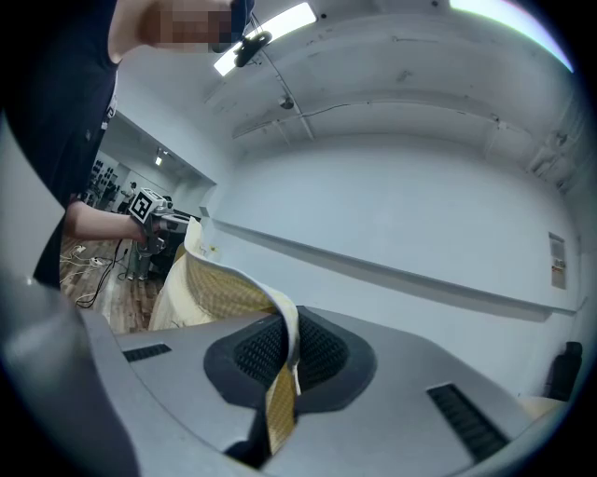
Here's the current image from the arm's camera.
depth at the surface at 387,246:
3.5 ft.
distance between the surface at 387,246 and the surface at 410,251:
0.6 ft.
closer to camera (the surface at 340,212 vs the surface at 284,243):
The surface at 340,212.
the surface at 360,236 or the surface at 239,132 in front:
The surface at 360,236.
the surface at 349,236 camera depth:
4.1 ft.
